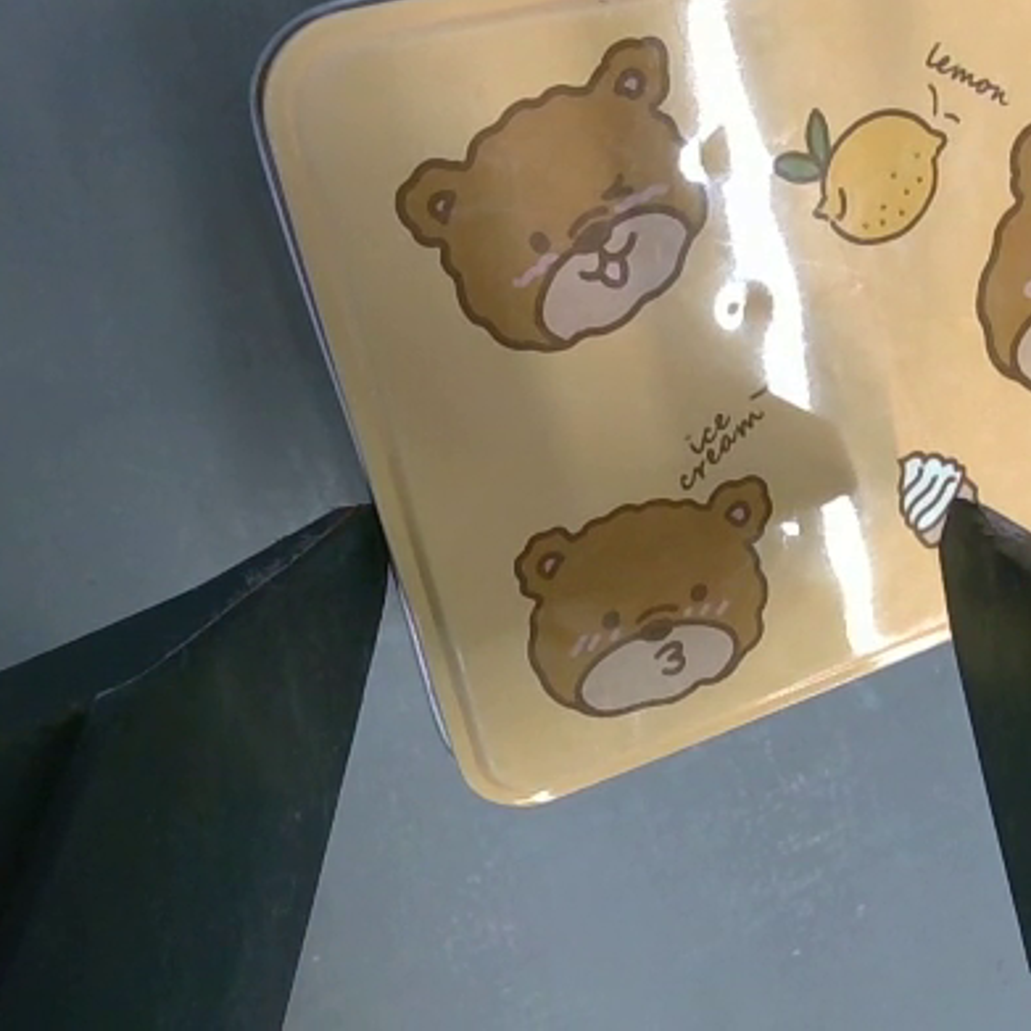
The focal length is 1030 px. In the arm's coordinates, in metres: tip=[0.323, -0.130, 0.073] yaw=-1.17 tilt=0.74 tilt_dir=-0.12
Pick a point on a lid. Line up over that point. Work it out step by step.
Lid: pixel (726, 251)
Where the gripper would land: (641, 515)
Gap right in the picture ≈ 0.012 m
Gap up in the picture ≈ 0.039 m
Picture right, in the arm's axes = (cos(yaw), sin(yaw)) = (cos(-1.17), sin(-1.17)) = (0.390, -0.921)
Picture up, in the arm's axes = (-sin(yaw), cos(yaw)) = (0.921, 0.390)
Move = gap right × picture right + gap up × picture up = 0.012 × (0.390, -0.921) + 0.039 × (0.921, 0.390) = (0.041, 0.004) m
New position = tip + move = (0.323, -0.130) + (0.041, 0.004) = (0.364, -0.126) m
Length of the move = √(0.041² + 0.004²) = 0.041 m
Lined up before the move (within 0.02 m)? 0.041 ≥ 0.02, so no
